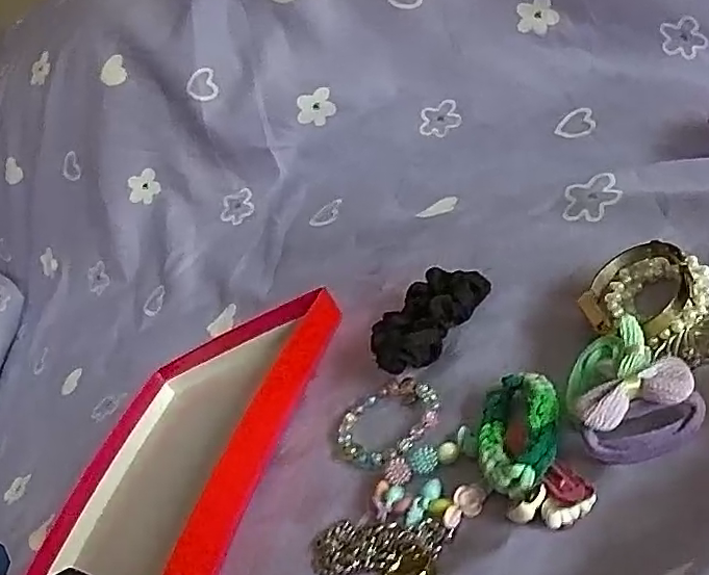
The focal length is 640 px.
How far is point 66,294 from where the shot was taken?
2.769ft

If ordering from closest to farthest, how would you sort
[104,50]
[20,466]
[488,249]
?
[488,249], [20,466], [104,50]

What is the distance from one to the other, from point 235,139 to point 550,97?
0.34m

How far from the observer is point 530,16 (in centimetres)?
57.7

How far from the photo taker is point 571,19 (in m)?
0.56

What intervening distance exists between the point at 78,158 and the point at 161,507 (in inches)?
21.52

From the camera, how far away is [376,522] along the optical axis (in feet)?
0.88

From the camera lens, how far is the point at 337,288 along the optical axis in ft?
1.67

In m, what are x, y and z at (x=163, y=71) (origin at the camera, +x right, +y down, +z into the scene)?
(-0.236, -0.255, 0.705)

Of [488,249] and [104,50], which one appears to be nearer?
[488,249]

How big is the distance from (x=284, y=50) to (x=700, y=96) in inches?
17.01

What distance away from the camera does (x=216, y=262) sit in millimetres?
695

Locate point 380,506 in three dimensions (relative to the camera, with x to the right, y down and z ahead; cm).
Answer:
(0.9, 9.5, 27.1)

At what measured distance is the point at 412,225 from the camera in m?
0.51

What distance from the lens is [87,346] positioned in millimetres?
758

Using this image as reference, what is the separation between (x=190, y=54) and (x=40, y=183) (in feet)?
0.99

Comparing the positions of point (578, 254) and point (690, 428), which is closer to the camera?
point (690, 428)

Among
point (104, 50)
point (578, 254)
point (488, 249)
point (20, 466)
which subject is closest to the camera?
point (578, 254)

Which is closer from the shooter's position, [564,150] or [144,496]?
[144,496]

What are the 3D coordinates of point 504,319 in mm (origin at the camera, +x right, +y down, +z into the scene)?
(83, 18, 350)

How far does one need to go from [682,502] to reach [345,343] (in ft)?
0.90

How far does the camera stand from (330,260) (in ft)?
1.81

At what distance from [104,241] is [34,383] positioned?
8.08 inches
